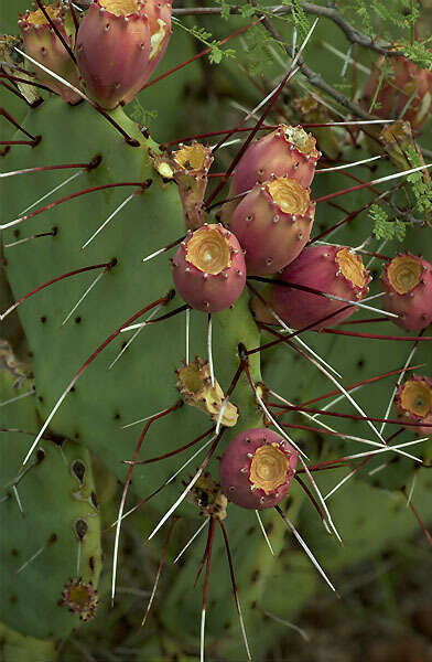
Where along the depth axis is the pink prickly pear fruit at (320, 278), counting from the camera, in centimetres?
39.2 centimetres
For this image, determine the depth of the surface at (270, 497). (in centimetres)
38.1 centimetres
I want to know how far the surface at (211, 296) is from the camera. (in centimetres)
37.0 centimetres
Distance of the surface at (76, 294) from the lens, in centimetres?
47.3 centimetres
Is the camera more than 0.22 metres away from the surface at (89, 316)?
yes
